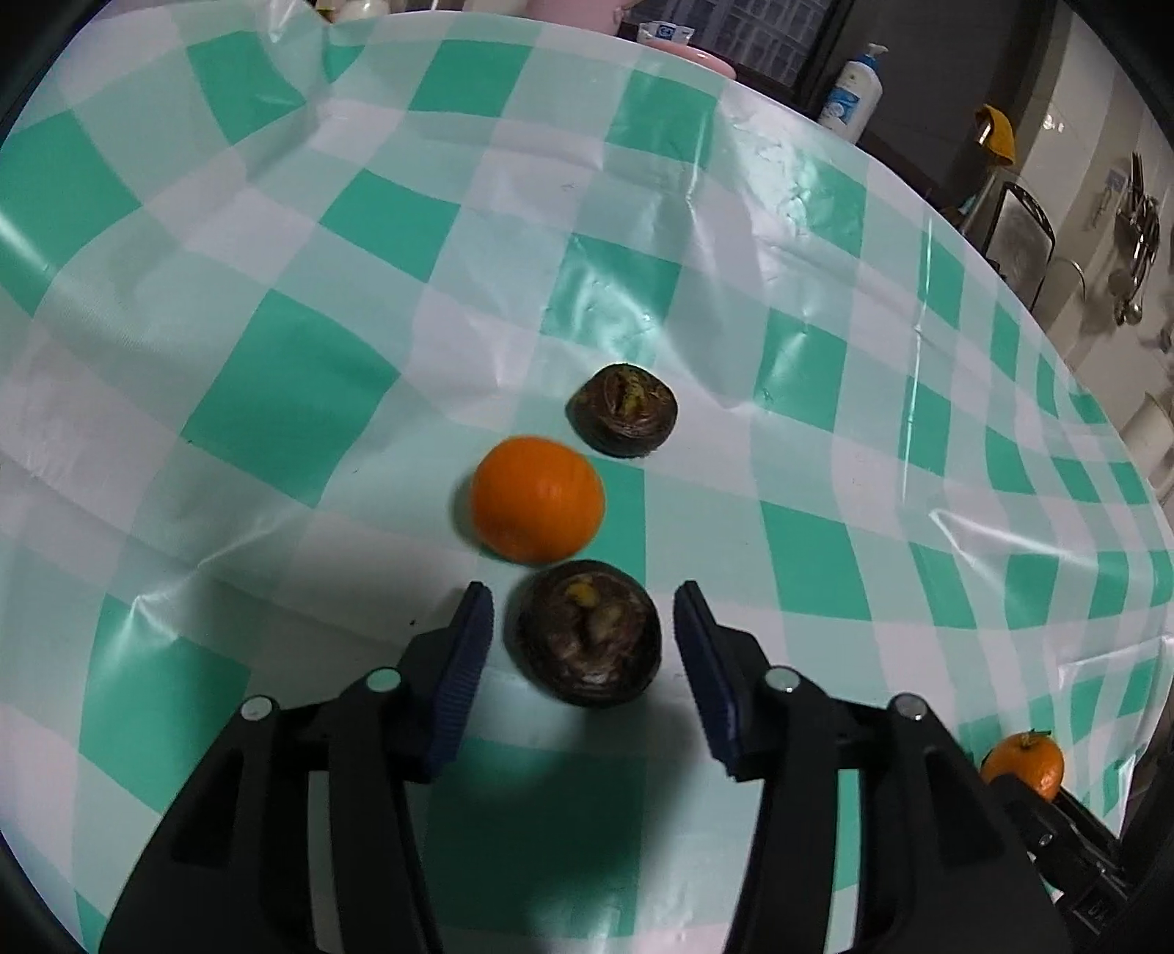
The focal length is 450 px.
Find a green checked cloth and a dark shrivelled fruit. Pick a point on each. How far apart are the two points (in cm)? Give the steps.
Green checked cloth: at (299, 260), depth ~ 12.0 cm
Dark shrivelled fruit: at (588, 627), depth ~ 10.7 cm
Gap in the image plane ~ 15.1 cm
Depth gap = 12.0 - 10.7 = 1.3 cm
Straight-line distance = sqrt(gap in the image plane**2 + depth gap**2) = sqrt(15.1**2 + 1.3**2) = 15.2 cm
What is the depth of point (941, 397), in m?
0.238
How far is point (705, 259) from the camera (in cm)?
19.9
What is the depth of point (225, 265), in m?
0.091
